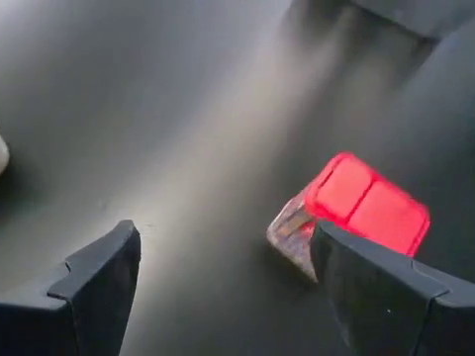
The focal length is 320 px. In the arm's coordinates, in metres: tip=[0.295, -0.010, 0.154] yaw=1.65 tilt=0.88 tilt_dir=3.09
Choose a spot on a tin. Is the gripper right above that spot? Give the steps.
Tin: at (359, 203)
Going straight down, the gripper lands at: (180, 306)
Offset right in the picture ≈ 0.096 m
Offset up in the picture ≈ 0.045 m
Picture right, in the arm's axes = (cos(yaw), sin(yaw)) = (cos(1.65), sin(1.65)) = (-0.079, 0.997)
Picture up, in the arm's axes = (-sin(yaw), cos(yaw)) = (-0.997, -0.079)
Move = offset right × picture right + offset up × picture up = 0.096 × (-0.079, 0.997) + 0.045 × (-0.997, -0.079) = (-0.052, 0.092) m
Goal = tip + move = (0.295, -0.010) + (-0.052, 0.092) = (0.243, 0.082) m
Length of the move = √((-0.052)² + 0.092²) = 0.106 m
Lined up (within 0.02 m)? 0.106 ≥ 0.02, so no
